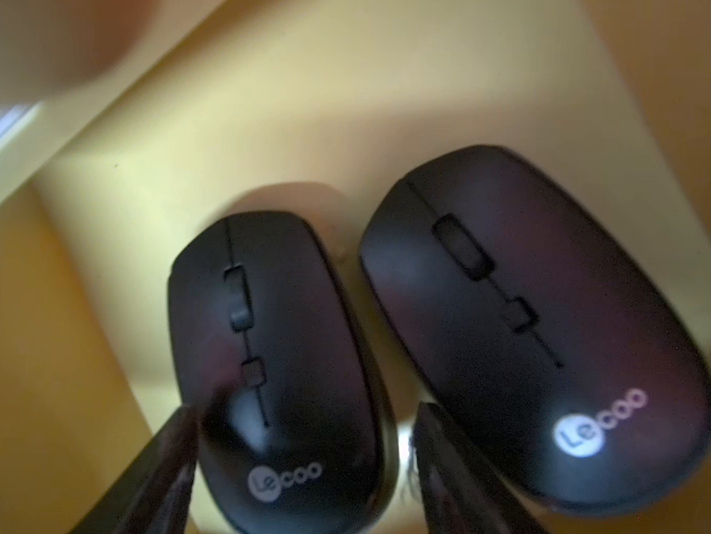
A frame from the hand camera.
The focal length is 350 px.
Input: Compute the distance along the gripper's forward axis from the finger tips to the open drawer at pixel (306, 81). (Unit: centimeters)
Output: 6.7 centimetres.
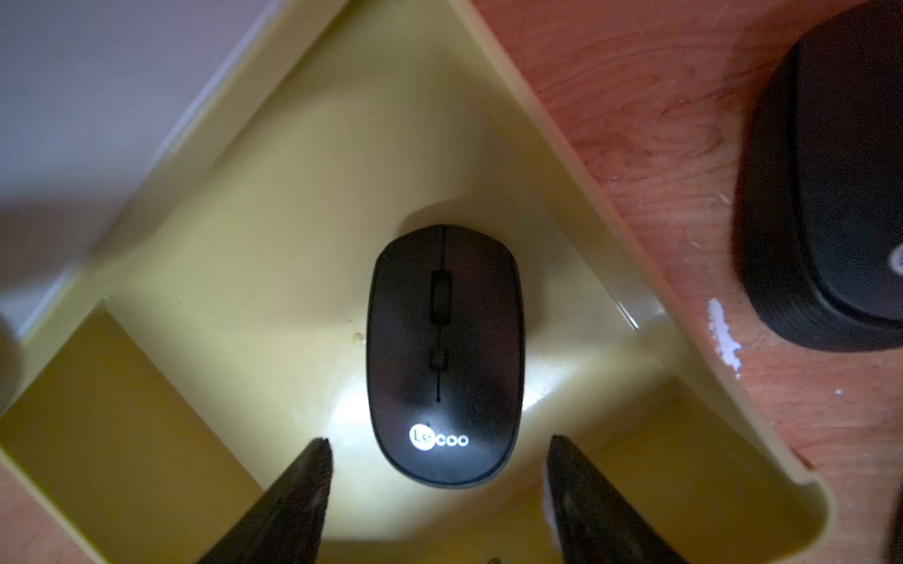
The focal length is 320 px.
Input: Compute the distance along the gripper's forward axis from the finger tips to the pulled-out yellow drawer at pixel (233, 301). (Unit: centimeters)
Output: 6.6 centimetres.
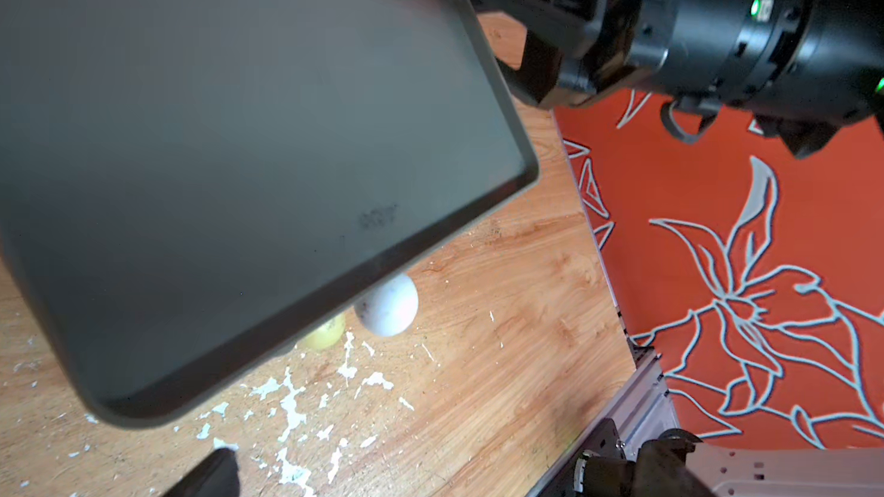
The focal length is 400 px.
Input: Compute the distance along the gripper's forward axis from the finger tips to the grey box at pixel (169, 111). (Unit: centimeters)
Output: 5.2 centimetres.
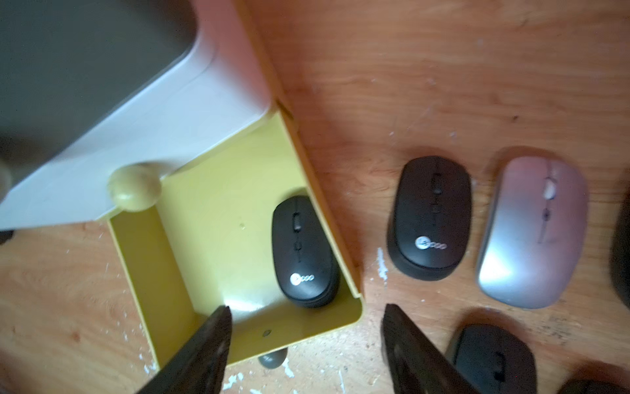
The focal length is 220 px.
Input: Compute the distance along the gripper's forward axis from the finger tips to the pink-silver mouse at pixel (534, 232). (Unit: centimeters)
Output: 7.2 centimetres.
